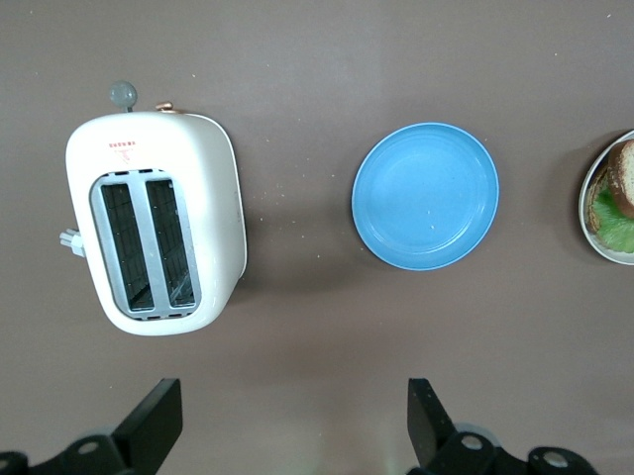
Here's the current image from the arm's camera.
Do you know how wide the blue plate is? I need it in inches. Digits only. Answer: 7.8
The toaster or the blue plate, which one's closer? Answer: toaster
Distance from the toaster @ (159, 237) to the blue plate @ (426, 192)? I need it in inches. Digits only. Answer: 13.5
